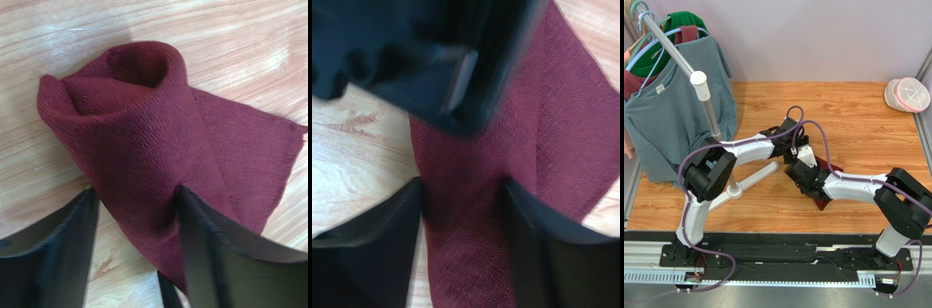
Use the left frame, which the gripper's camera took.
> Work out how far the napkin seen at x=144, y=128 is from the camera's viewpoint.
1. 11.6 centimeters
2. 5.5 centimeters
1.
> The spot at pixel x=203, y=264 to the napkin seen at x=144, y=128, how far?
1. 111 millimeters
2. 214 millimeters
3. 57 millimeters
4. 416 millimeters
3.
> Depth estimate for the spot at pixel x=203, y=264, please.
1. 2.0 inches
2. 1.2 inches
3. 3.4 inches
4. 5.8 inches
3.
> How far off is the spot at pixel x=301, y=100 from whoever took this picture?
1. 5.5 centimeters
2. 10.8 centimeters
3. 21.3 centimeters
3.
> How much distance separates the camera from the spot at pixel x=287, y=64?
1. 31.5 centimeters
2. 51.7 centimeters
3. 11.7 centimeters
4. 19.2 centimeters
4.
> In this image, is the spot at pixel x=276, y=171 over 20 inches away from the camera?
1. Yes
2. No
2.
